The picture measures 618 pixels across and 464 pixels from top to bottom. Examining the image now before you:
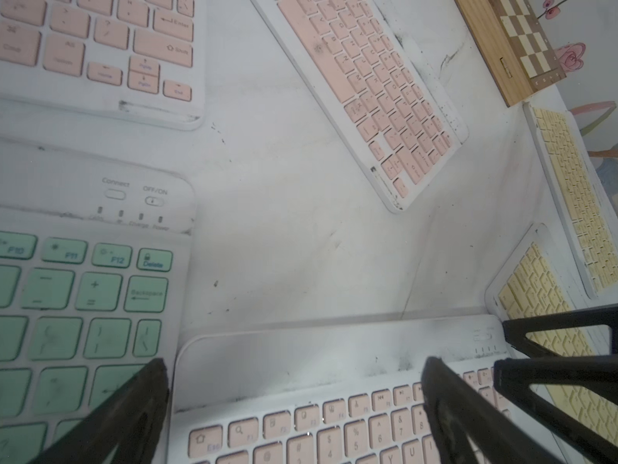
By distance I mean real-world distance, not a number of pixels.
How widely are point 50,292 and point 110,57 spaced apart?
0.108m

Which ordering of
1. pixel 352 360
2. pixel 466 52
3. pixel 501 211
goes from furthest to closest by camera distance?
pixel 466 52
pixel 501 211
pixel 352 360

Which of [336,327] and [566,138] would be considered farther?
[566,138]

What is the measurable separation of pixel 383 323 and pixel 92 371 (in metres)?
0.153

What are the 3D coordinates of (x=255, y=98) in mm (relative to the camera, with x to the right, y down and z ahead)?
(-34, -79, 161)

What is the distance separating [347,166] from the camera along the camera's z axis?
0.615 feet

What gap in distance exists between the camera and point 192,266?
0.126 m

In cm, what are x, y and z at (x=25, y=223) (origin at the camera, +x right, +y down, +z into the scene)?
(-11.3, -0.3, 9.8)

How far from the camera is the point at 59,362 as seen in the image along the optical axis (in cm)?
9.6

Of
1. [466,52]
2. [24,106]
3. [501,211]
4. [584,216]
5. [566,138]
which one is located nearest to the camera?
[24,106]

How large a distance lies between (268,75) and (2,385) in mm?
187

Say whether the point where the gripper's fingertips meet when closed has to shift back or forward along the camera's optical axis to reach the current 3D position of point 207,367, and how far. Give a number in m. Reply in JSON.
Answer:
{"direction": "forward", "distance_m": 0.024}

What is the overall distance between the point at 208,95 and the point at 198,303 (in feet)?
0.360

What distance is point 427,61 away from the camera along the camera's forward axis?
0.259m

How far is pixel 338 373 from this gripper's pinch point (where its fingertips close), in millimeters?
65

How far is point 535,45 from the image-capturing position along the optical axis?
0.344 metres

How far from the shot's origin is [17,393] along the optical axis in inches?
3.48

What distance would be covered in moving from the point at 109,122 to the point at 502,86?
0.415 metres

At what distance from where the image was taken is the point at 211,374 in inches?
4.75

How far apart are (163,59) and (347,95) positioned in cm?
12.3

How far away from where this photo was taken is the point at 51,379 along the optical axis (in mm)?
93

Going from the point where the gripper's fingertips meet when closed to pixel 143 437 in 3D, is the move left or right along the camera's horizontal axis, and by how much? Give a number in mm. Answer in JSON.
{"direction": "left", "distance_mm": 48}

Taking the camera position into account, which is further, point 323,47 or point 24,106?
point 323,47

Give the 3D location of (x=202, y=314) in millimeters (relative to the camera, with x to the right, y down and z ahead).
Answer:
(-52, 38, 125)

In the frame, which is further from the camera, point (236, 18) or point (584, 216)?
point (584, 216)

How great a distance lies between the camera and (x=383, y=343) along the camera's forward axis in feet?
0.558

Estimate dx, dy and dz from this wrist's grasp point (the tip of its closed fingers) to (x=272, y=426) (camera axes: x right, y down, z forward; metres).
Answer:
(-0.014, 0.041, 0.033)
